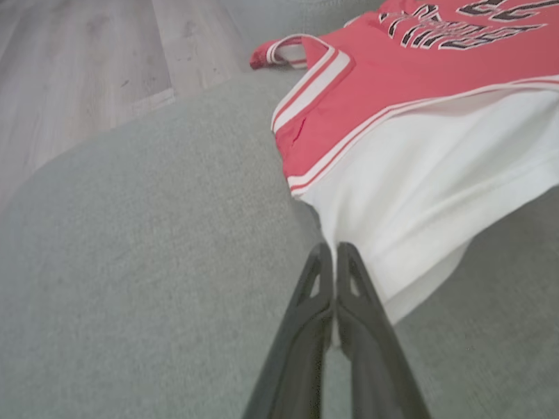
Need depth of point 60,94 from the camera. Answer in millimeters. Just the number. 1288
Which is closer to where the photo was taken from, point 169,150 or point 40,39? point 169,150
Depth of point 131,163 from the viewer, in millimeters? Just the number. 299
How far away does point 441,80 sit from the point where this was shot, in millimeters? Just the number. 203
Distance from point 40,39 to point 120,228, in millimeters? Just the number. 1906
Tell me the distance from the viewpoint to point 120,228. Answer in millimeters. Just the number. 250
